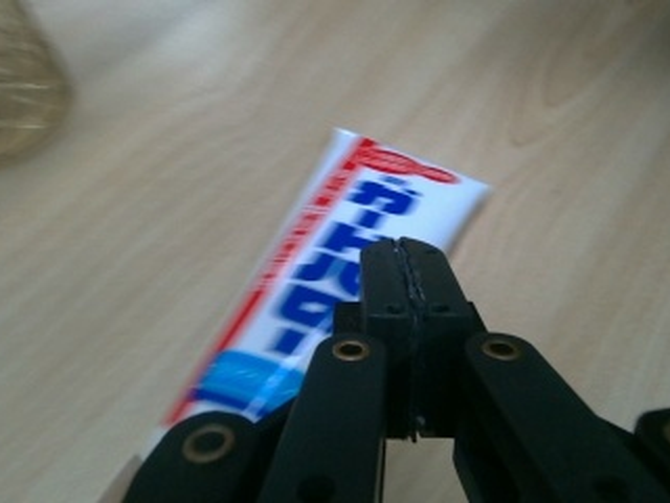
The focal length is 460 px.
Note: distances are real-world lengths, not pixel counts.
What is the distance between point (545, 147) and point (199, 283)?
146 mm

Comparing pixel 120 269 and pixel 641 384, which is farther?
pixel 120 269

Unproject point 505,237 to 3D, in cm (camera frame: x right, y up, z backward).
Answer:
(6.3, 0.5, -16.7)

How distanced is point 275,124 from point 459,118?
0.078 m

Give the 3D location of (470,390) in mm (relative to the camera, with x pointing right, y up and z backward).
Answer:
(21, -21, -69)

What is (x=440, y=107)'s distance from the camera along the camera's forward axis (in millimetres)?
194

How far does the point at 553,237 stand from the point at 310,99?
0.375 ft

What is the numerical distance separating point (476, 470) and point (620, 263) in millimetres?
127

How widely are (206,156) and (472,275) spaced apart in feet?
0.373

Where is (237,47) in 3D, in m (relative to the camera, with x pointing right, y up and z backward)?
(-0.045, 0.095, -0.212)

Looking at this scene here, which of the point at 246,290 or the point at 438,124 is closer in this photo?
the point at 246,290

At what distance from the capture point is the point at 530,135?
0.187 meters

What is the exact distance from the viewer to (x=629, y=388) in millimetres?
142

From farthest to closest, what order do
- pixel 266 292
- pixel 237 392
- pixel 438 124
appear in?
pixel 438 124 > pixel 266 292 > pixel 237 392

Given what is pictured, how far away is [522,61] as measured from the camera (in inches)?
8.08

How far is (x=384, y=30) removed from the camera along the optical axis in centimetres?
21.6

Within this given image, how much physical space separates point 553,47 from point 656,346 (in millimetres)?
142

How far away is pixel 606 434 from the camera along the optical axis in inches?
2.08

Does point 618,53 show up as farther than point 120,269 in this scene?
Yes

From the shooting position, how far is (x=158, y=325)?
0.508ft

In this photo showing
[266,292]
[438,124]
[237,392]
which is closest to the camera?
[237,392]

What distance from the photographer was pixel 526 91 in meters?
0.198

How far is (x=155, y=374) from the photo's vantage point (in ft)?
0.485
